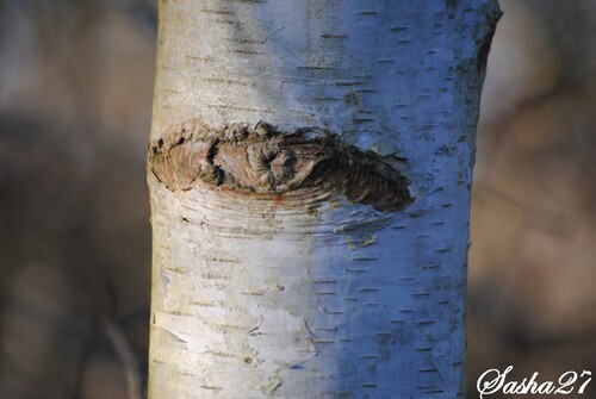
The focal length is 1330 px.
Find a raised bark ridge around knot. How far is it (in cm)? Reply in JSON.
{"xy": [275, 163], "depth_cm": 60.9}
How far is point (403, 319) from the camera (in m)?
0.63
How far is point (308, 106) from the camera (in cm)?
61.2
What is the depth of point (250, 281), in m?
0.62
